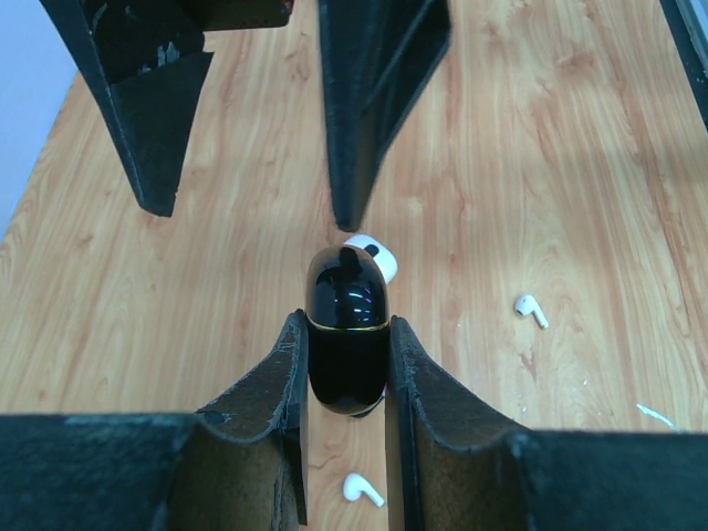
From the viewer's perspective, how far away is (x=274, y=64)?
56.7cm

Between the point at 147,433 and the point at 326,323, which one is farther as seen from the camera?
the point at 326,323

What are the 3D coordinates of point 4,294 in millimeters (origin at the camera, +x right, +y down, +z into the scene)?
(-327, 28, 446)

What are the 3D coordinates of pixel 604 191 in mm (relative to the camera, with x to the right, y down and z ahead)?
(240, -70, 453)

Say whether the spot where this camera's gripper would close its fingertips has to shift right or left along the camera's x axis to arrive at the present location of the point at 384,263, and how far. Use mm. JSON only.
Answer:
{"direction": "right", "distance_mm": 26}

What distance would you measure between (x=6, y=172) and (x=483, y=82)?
0.510 meters

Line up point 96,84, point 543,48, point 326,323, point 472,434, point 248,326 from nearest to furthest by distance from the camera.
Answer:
point 472,434
point 326,323
point 96,84
point 248,326
point 543,48

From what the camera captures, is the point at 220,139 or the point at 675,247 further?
the point at 220,139

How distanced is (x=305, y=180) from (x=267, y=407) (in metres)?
0.417

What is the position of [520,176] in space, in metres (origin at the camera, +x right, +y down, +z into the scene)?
(0.164, -0.087, 0.468)

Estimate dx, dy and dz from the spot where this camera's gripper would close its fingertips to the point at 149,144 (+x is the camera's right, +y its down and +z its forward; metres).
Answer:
(-0.071, -0.061, 0.018)

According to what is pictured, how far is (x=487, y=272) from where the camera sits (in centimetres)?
42.3

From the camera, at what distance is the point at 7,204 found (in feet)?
1.589

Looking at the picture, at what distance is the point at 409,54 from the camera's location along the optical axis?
0.154 metres

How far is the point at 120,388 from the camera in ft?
1.302

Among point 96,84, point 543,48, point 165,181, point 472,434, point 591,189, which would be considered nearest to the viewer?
point 472,434

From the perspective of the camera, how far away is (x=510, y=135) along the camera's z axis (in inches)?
19.41

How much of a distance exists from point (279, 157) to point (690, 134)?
1.379 ft

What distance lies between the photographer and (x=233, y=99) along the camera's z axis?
1.788 feet

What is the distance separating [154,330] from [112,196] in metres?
0.164

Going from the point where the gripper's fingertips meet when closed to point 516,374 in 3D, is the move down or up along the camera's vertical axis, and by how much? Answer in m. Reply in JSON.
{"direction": "down", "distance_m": 0.068}

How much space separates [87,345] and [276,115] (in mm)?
299

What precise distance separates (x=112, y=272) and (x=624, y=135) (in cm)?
52.3

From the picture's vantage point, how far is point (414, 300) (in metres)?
0.416

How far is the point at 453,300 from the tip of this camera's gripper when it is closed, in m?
0.278

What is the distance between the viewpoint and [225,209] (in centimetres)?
47.5

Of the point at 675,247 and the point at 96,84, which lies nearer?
the point at 96,84
